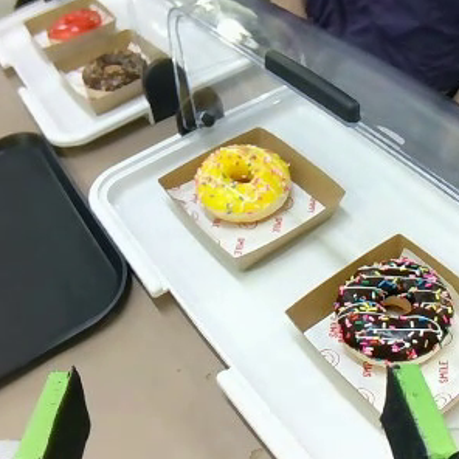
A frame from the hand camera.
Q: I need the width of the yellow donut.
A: Roughly 8.6cm
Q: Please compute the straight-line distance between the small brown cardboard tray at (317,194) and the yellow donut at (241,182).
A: Roughly 7.3cm
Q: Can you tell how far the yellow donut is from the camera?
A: Roughly 53.2cm
